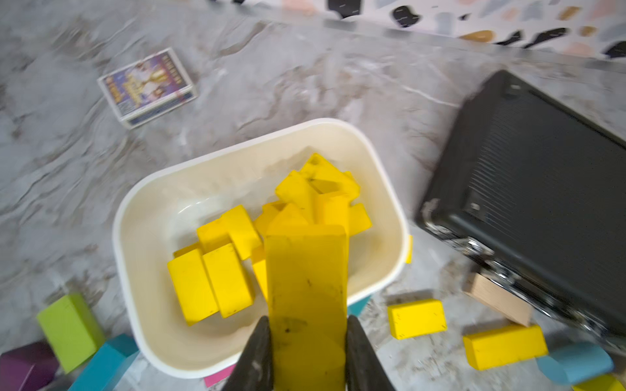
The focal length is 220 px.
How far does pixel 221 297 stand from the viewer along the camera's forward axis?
0.203 m

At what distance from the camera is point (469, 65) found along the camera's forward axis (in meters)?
0.339

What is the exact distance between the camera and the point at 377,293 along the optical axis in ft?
0.839

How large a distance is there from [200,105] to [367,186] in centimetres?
22.3

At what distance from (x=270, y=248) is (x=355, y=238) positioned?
0.197 m

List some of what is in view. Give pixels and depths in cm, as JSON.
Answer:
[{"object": "white tub", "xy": [217, 173], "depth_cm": 22.3}, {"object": "long yellow bar", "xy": [306, 270], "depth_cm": 7.3}]

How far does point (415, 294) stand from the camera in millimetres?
260

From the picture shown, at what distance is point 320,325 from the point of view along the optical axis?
74 mm

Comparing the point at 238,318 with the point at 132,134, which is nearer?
the point at 238,318

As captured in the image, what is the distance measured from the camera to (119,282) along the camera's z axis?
22.7cm

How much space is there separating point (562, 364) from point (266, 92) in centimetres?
44.7

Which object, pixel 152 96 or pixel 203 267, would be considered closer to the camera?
pixel 203 267

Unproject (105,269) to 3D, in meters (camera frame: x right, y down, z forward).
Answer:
(-0.212, 0.063, 0.228)

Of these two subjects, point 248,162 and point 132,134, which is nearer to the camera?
point 248,162

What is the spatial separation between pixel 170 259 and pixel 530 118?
429 mm

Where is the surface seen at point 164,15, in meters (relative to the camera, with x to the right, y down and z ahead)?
(-0.193, -0.236, 0.293)

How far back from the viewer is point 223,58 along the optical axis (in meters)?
0.289

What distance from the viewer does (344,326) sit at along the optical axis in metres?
0.074
